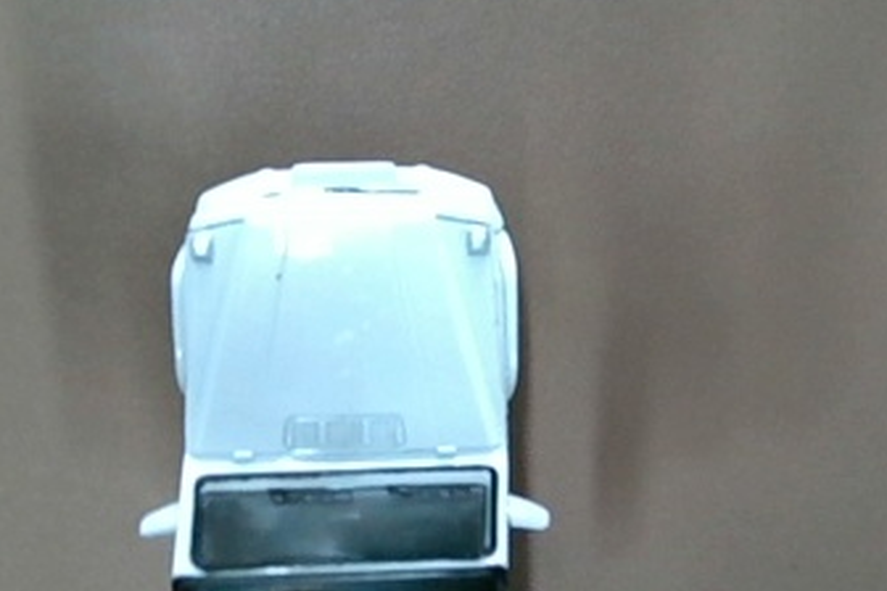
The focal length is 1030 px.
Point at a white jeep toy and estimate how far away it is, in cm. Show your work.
Pixel: (344, 460)
Opposite edges: (172, 546), (510, 546)
Apparent size = 510 − 172 = 338 px
Physical size ≈ 4.4 cm
Distance = focal length × physical size ÷ apparent size = 1030 × 4.4 ÷ 338 = 13.4 cm
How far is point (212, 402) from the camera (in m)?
0.141
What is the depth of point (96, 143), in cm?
16.5
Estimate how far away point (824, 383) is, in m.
0.178
